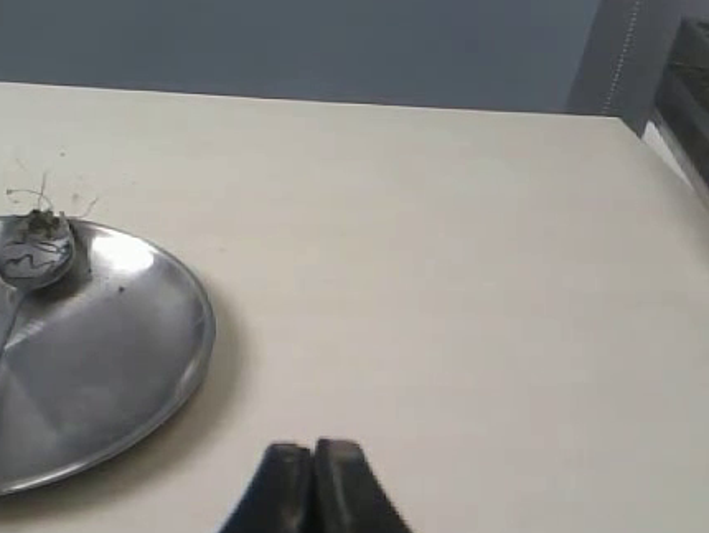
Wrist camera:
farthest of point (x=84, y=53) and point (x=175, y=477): point (x=84, y=53)
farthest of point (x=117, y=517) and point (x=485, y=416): point (x=485, y=416)
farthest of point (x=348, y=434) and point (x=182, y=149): point (x=182, y=149)
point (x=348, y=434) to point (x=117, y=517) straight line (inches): 4.2
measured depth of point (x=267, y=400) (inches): 15.0
